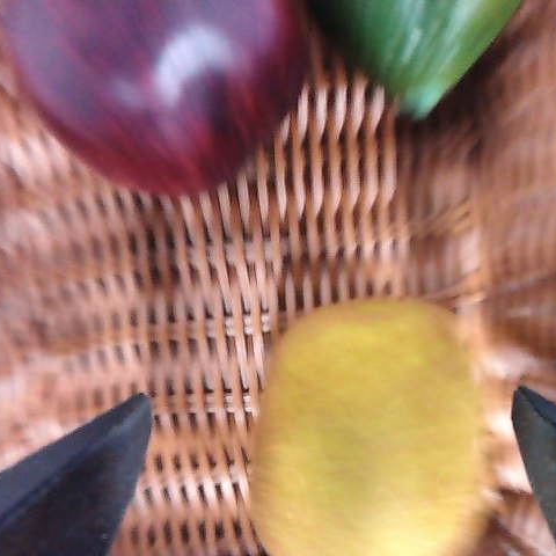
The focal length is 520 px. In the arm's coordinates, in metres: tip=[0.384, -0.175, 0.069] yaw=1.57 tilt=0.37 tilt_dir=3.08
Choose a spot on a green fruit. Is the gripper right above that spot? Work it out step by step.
Green fruit: pixel (418, 39)
Spot straight below the gripper: (338, 405)
Offset right in the image ≈ 0.016 m
Offset up in the image ≈ 0.078 m
Image right, in the arm's axes = (cos(yaw), sin(yaw)) = (cos(1.57), sin(1.57)) = (0.001, 1.000)
Image up, in the arm's axes = (-sin(yaw), cos(yaw)) = (-1.000, 0.001)
Move = offset right * image right + offset up * image up = 0.016 * (0.001, 1.000) + 0.078 * (-1.000, 0.001) = (-0.078, 0.016) m
Target = tip + move = (0.384, -0.175) + (-0.078, 0.016) = (0.306, -0.159) m
Distance to move = sqrt((-0.078)^2 + 0.016^2) = 0.080 m
Lined up (within 0.02 m)? 0.080 >= 0.02, so no
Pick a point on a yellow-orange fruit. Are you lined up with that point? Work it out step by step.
Yellow-orange fruit: pixel (372, 430)
Spot straight below the gripper: (338, 405)
Offset right in the image ≈ 0.007 m
Offset up in the image ≈ -0.002 m
Image right, in the arm's axes = (cos(yaw), sin(yaw)) = (cos(1.57), sin(1.57)) = (0.001, 1.000)
Image up, in the arm's axes = (-sin(yaw), cos(yaw)) = (-1.000, 0.001)
Move = offset right * image right + offset up * image up = 0.007 * (0.001, 1.000) + (-0.002) * (-1.000, 0.001) = (0.002, 0.007) m
Target = tip + move = (0.384, -0.175) + (0.002, 0.007) = (0.386, -0.168) m
Distance to move = sqrt(0.002^2 + 0.007^2) = 0.007 m
Lined up (within 0.02 m)? 0.007 < 0.02, so yes
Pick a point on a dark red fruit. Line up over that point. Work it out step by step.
Dark red fruit: pixel (153, 87)
Spot straight below the gripper: (338, 405)
Offset right in the image ≈ -0.034 m
Offset up in the image ≈ 0.064 m
Image right, in the arm's axes = (cos(yaw), sin(yaw)) = (cos(1.57), sin(1.57)) = (0.001, 1.000)
Image up, in the arm's axes = (-sin(yaw), cos(yaw)) = (-1.000, 0.001)
Move = offset right * image right + offset up * image up = -0.034 * (0.001, 1.000) + 0.064 * (-1.000, 0.001) = (-0.064, -0.034) m
Target = tip + move = (0.384, -0.175) + (-0.064, -0.034) = (0.320, -0.209) m
Distance to move = sqrt((-0.064)^2 + (-0.034)^2) = 0.072 m
Lined up before moving (within 0.02 m)? 0.072 >= 0.02, so no
